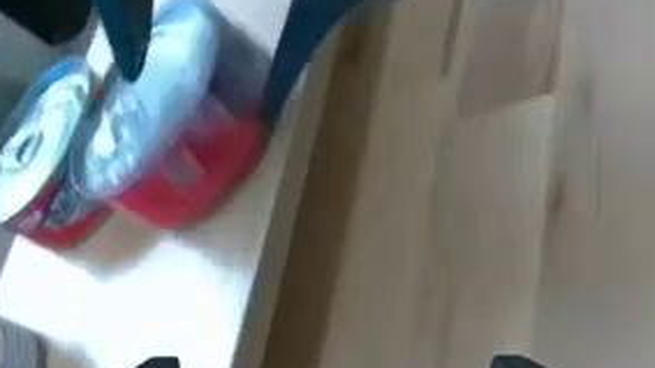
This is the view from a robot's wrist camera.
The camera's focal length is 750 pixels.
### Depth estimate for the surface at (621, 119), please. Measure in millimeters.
236 millimeters.

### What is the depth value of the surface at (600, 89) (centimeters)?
Roughly 24.7 centimeters from the viewpoint.

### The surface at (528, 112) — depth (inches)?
I'd say 10.3 inches.

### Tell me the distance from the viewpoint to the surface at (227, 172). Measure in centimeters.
Somewhere near 26.6 centimeters.

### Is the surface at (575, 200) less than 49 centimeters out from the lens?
Yes

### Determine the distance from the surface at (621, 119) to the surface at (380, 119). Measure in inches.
The distance is about 3.9 inches.

